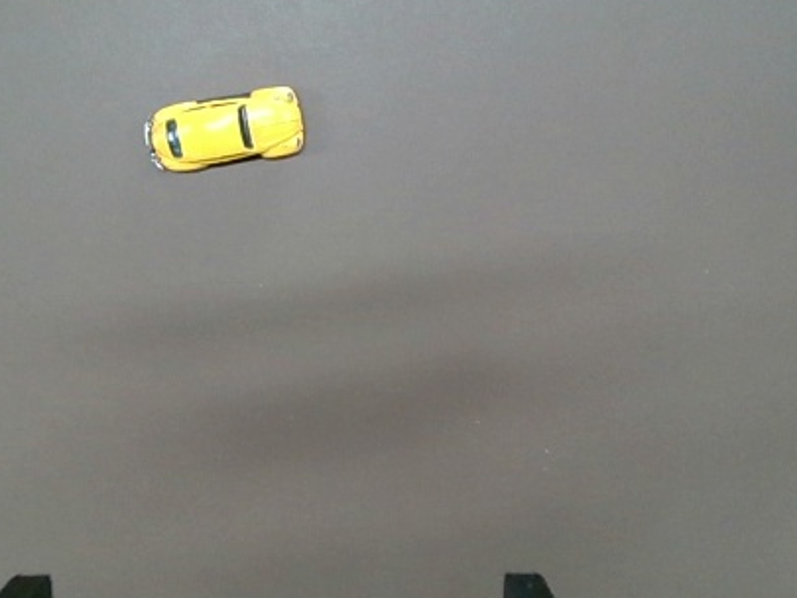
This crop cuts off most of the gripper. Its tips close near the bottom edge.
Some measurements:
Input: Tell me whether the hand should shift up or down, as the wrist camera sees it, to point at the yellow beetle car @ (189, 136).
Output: Up
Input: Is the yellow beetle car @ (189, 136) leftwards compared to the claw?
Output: Yes
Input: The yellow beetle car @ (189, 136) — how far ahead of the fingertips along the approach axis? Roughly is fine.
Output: 36 cm
